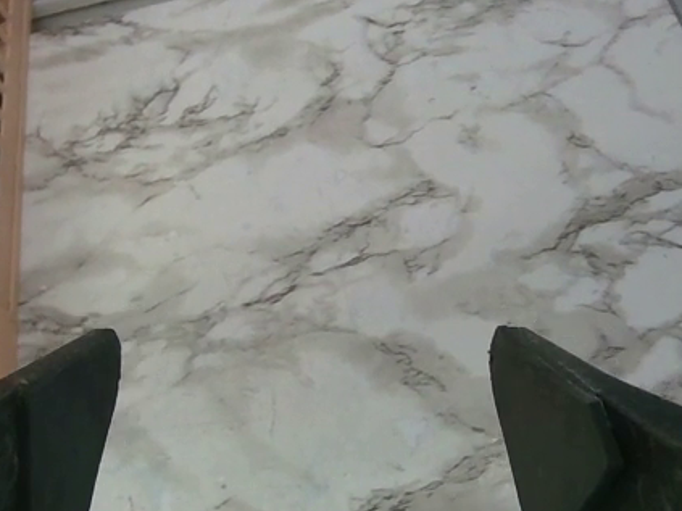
From the camera's viewpoint, the farther of the spot at (108, 506) and the spot at (358, 157) is the spot at (358, 157).
From the camera's viewpoint, the farther of the spot at (329, 100) and the spot at (631, 376) is the spot at (329, 100).
From the camera's viewpoint, the farther of the spot at (450, 278) and the spot at (41, 152) is the spot at (41, 152).
The spot at (629, 352) sits 0.31 meters from the camera.
The segment joining the spot at (450, 278) and the spot at (631, 376) has a length of 0.10 meters.
A string stretched from the spot at (108, 506) to the spot at (629, 352) would measure 0.27 meters.
